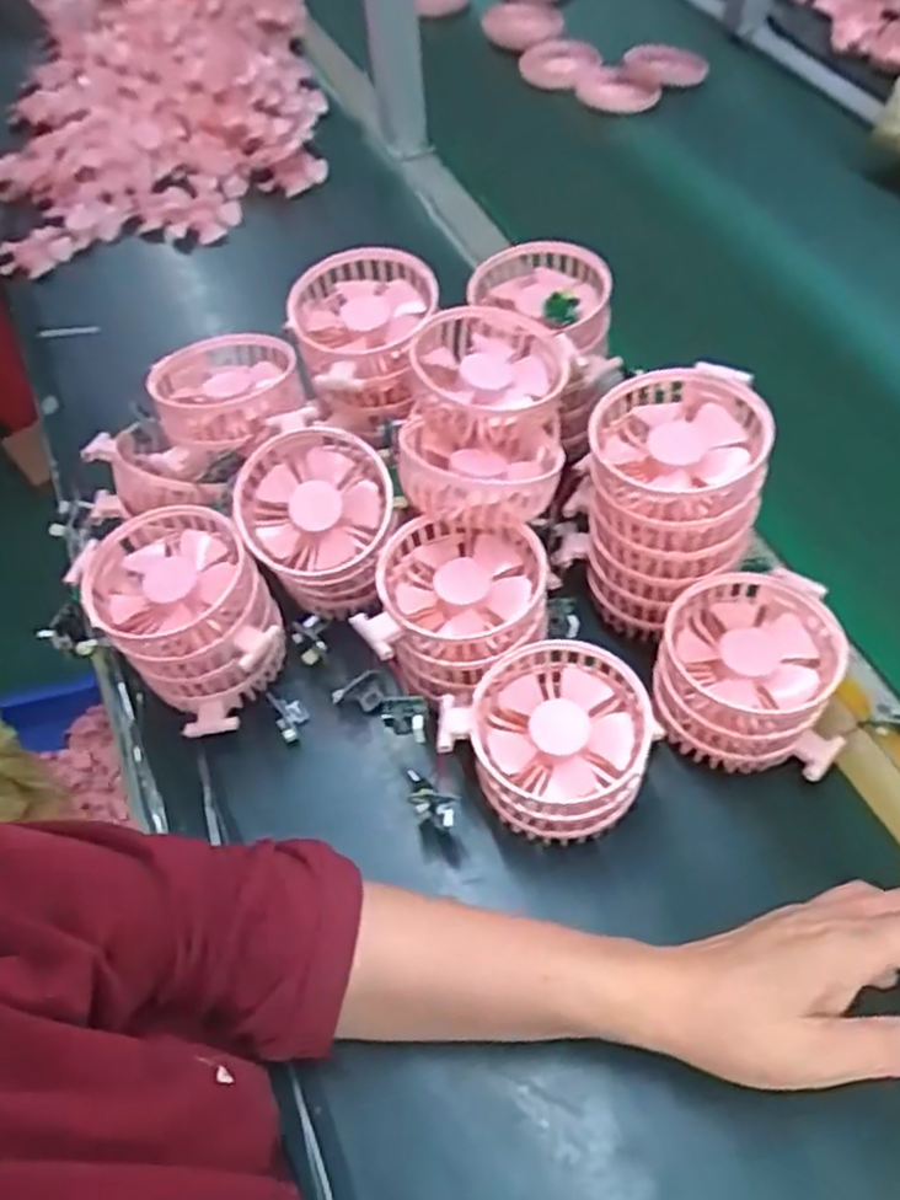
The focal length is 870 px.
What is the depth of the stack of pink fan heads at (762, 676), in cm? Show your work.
Edges: (749, 572), (749, 773)
Actual size ~ 11.4 cm
Size in pixels = 773 - 572 = 201 px
Distance = focal length * actual size / size in pixels = 870 * 11.4 / 201 = 49.3 cm
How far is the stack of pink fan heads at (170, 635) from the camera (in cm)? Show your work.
Edges: (97, 542), (237, 729)
Actual size ~ 14.1 cm
Size in pixels = sqrt((237 - 97)**2 + (729 - 542)**2) = 234 px
Distance = focal length * actual size / size in pixels = 870 * 14.1 / 234 = 52.4 cm
